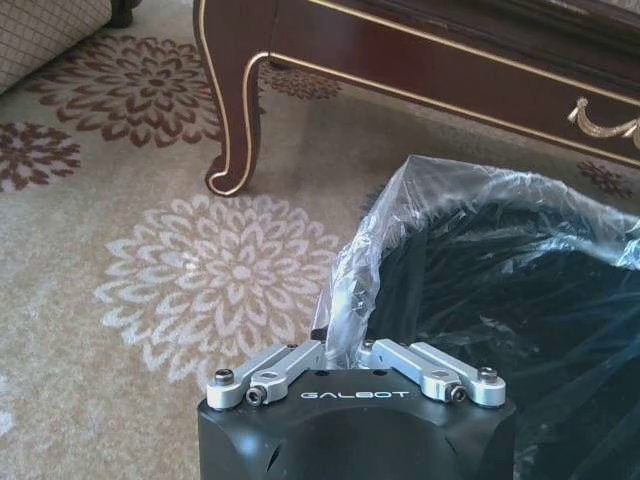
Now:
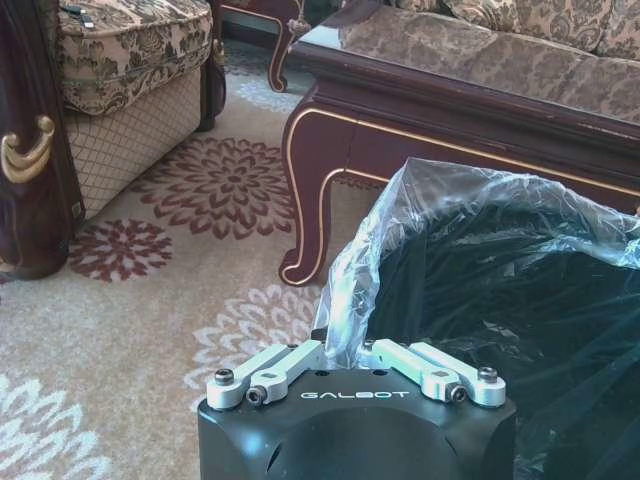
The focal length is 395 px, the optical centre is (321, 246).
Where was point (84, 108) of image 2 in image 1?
out of view
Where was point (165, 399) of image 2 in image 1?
[72, 314]
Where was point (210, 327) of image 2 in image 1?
[126, 239]
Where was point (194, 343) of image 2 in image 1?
[107, 256]
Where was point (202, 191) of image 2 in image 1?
[117, 94]
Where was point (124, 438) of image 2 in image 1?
[23, 355]
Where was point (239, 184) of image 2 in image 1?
[163, 88]
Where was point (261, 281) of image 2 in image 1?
[186, 191]
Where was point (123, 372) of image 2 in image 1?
[20, 287]
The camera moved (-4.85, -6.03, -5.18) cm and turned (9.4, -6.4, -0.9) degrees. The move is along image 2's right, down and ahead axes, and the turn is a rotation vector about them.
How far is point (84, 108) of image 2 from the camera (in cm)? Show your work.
Match in image 1: out of view, so can't triangulate
Depth ≈ 73.4 cm
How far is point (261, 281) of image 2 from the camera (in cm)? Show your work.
Match in image 1: (186, 191)
Lens distortion: small
Without the rotation = (186, 191) rotated by (-9.4, 6.4, 0.9) degrees = (235, 255)
Parallax in x = 235 − 261 = -26 px
Pixels from centre = 235 − 321 = -86 px
Depth = (focal length × move right − pixels from centre × move ahead) ÷ parallax = (395 × (-4.85) − (-86) × (-5.18)) ÷ (-26) = (-1915.75 − 445.48) ÷ (-26) = -2361.23 ÷ (-26) = 90.8 cm
